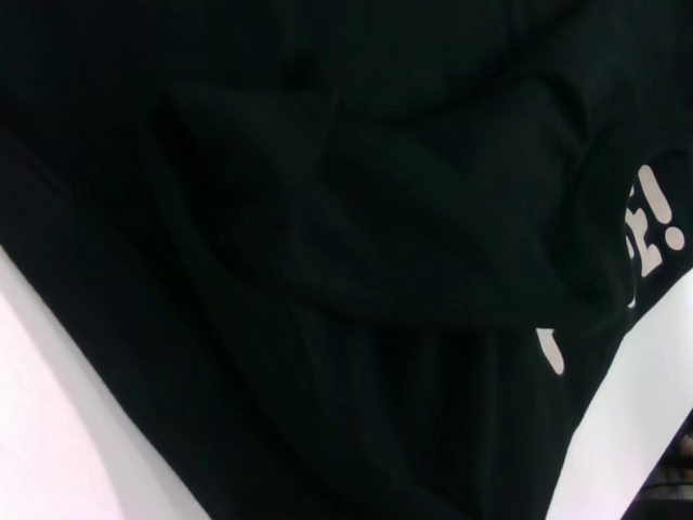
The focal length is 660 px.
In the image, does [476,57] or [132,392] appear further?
[476,57]

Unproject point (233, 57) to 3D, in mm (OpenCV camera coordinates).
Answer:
(-41, -79, 255)

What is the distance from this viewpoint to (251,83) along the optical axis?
0.855 ft

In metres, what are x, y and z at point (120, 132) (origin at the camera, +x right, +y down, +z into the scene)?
(-0.074, -0.045, 0.227)

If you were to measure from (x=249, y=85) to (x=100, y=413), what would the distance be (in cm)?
13.4

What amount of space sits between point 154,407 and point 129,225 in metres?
0.063

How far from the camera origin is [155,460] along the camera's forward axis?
0.231 metres

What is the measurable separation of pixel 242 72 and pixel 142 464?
149 mm

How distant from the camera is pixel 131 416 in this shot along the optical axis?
225 millimetres

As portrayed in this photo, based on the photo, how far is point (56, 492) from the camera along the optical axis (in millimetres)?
209

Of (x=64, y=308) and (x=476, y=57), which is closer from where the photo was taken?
(x=64, y=308)

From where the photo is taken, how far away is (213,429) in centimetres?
23.6

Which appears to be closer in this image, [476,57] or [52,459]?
[52,459]

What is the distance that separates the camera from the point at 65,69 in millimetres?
218

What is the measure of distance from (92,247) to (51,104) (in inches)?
1.88

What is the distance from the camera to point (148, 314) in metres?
0.227

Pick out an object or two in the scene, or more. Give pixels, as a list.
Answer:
- shirt (357, 249)

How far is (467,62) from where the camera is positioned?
0.337 metres
